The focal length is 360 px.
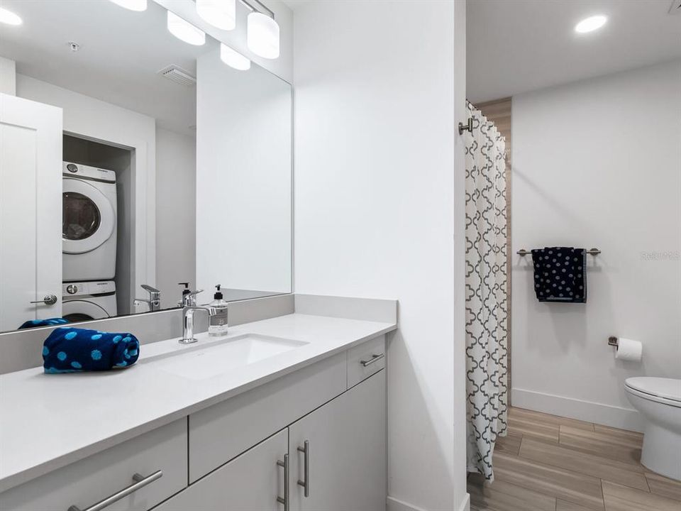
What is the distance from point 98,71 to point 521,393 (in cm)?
323

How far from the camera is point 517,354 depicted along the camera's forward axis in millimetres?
2869

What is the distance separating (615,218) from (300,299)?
7.43 feet

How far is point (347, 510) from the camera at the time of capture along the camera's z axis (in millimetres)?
1300

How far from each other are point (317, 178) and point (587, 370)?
2.38 metres

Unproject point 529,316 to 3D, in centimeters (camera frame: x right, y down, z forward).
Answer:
(146, 47, 281)

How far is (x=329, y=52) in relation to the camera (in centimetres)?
181

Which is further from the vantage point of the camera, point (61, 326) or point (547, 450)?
point (547, 450)

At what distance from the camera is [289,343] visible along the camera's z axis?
1369 mm

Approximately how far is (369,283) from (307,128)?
0.88 metres

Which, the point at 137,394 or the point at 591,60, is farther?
the point at 591,60

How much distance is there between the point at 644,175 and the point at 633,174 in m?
0.06

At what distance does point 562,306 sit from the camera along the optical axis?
8.86ft

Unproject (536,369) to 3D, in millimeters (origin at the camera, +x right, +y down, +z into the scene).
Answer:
(1509, 876, 2795)

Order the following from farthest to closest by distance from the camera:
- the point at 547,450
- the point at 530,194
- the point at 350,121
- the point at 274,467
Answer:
the point at 530,194
the point at 547,450
the point at 350,121
the point at 274,467

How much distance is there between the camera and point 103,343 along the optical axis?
36.9 inches

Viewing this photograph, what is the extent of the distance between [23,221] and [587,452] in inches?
116

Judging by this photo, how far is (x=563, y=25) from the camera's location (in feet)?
6.64

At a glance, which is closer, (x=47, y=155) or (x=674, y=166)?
(x=47, y=155)

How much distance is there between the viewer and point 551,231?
8.94ft

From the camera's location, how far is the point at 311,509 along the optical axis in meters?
1.12

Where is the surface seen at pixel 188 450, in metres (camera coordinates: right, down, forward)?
(-0.32, 0.41, 0.77)

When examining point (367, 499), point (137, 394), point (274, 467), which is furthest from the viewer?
point (367, 499)
